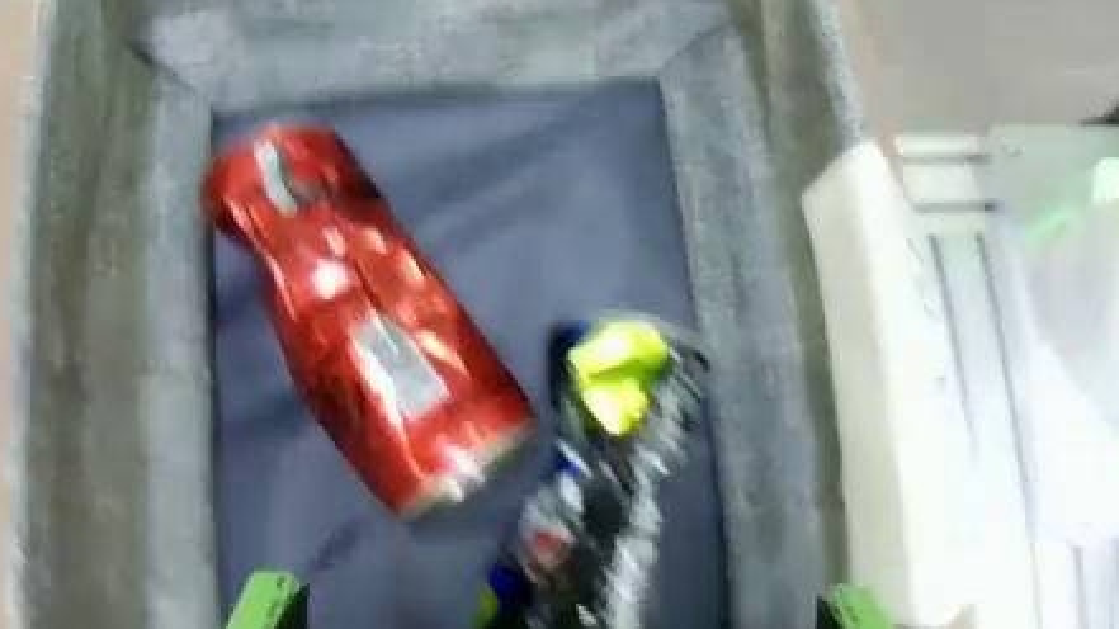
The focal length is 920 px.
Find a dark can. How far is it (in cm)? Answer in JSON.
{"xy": [592, 500], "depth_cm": 24.6}
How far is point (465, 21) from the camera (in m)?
0.306
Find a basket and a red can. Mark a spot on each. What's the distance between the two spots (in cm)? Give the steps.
Basket: at (69, 386), depth ≈ 23.1 cm
Red can: at (361, 318), depth ≈ 25.5 cm
Offset in the image plane ≈ 8.0 cm
Depth offset = 25.5 - 23.1 = 2.4 cm
Total distance = sqrt(offset in the image plane^2 + depth offset^2) = sqrt(8.0^2 + 2.4^2) = 8.4 cm
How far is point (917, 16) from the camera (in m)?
1.244
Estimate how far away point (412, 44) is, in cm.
30.9
